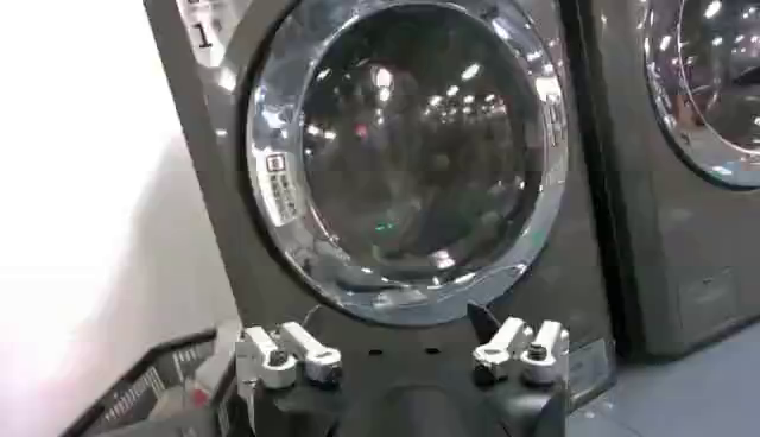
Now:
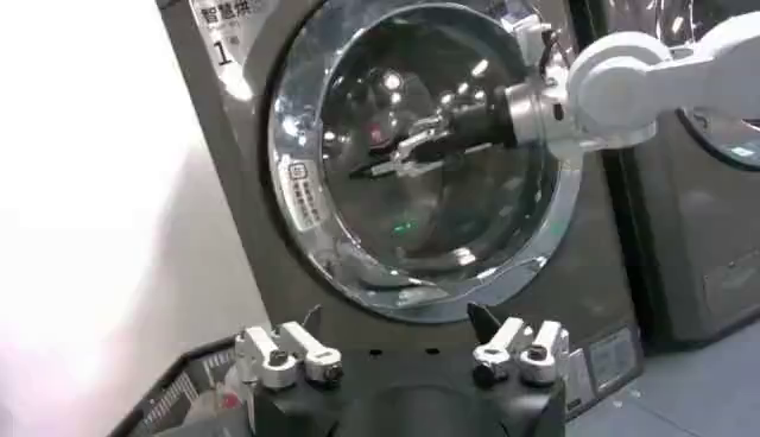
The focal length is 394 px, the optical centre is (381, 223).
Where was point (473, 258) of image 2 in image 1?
[452, 262]
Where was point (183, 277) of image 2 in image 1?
[157, 268]
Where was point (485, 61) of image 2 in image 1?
[476, 65]
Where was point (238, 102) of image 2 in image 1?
[217, 88]
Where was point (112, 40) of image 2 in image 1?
[94, 19]
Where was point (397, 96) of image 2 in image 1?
[385, 94]
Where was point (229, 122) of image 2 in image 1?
[207, 109]
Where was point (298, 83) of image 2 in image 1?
[281, 73]
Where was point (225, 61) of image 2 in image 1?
[205, 44]
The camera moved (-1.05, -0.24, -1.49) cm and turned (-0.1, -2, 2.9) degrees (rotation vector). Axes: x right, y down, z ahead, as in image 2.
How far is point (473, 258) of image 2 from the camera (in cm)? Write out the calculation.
In image 1: (452, 262)
Lens distortion: small
With the camera's turn undone = (452, 262) rotated by (0.1, 2, -2.9) degrees = (468, 258)
Parallax in x = 468 − 473 = -5 px, too small to triangulate
Depth ≈ 69.1 cm
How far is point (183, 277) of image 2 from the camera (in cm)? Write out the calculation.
In image 1: (157, 268)
Lens distortion: small
With the camera's turn undone = (157, 268) rotated by (0.1, 2, -2.9) degrees = (177, 277)
Parallax in x = 177 − 183 = -6 px, too small to triangulate
Depth ≈ 124.3 cm
